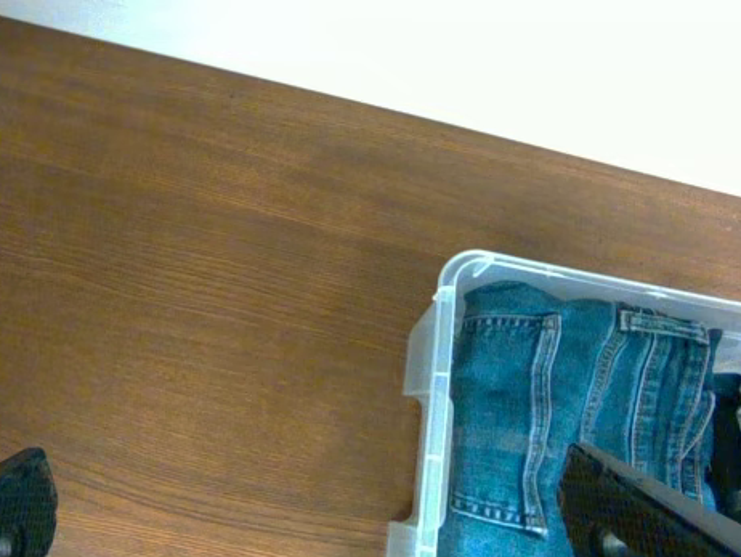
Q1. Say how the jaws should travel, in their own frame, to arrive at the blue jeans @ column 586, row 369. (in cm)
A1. 18.8 centimeters right, 13.2 centimeters down, 22.4 centimeters forward

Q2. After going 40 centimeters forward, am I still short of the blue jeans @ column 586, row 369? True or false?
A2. false

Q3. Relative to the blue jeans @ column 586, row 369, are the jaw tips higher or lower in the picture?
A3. lower

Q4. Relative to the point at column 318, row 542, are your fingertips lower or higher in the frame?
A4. higher

